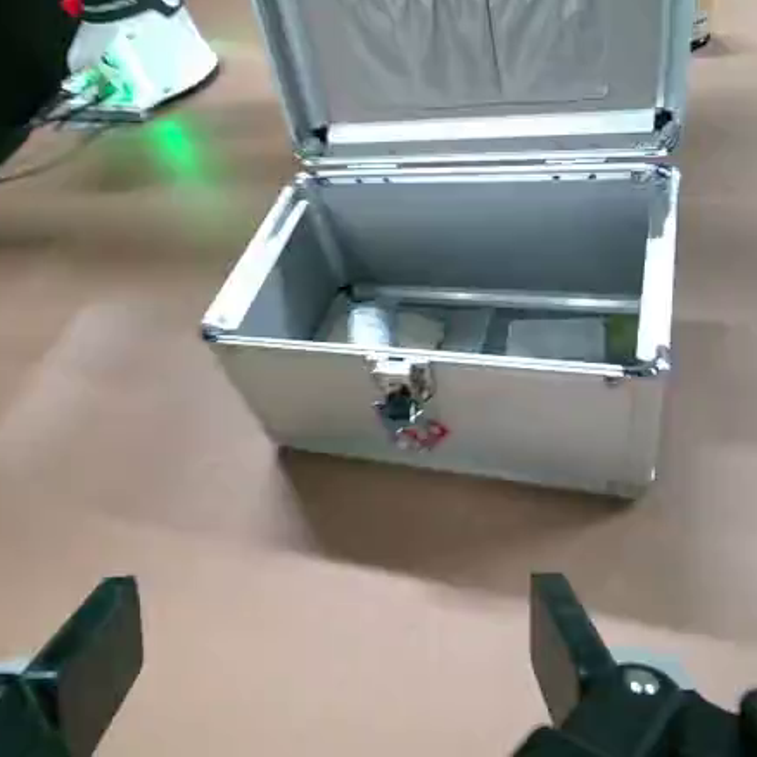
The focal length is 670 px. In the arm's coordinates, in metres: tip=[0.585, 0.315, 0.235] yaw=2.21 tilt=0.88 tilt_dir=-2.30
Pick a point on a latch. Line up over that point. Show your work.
Latch: pixel (403, 381)
Going straight down, the gripper lands: below the picture
Gap right in the picture ≈ -0.006 m
Gap up in the picture ≈ 0.151 m
Picture right, in the arm's axes = (cos(yaw), sin(yaw)) = (cos(2.21), sin(2.21)) = (-0.597, 0.803)
Picture up, in the arm's axes = (-sin(yaw), cos(yaw)) = (-0.803, -0.597)
Move = gap right × picture right + gap up × picture up = -0.006 × (-0.597, 0.803) + 0.151 × (-0.803, -0.597) = (-0.118, -0.095) m
Target = tip + move = (0.585, 0.315) + (-0.118, -0.095) = (0.467, 0.220) m
Length of the move = √((-0.118)² + (-0.095)²) = 0.151 m
Lined up already (within 0.02 m)? 0.151 ≥ 0.02, so no
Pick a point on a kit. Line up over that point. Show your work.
Kit: pixel (446, 299)
Going straight down, the gripper lands: below the picture
Gap right in the picture ≈ 0.010 m
Gap up in the picture ≈ 0.308 m
Picture right, in the arm's axes = (cos(yaw), sin(yaw)) = (cos(2.21), sin(2.21)) = (-0.597, 0.803)
Picture up, in the arm's axes = (-sin(yaw), cos(yaw)) = (-0.803, -0.597)
Move = gap right × picture right + gap up × picture up = 0.010 × (-0.597, 0.803) + 0.308 × (-0.803, -0.597) = (-0.253, -0.176) m
Target = tip + move = (0.585, 0.315) + (-0.253, -0.176) = (0.332, 0.139) m
Length of the move = √((-0.253)² + (-0.176)²) = 0.308 m
Lined up already (within 0.02 m)? 0.308 ≥ 0.02, so no
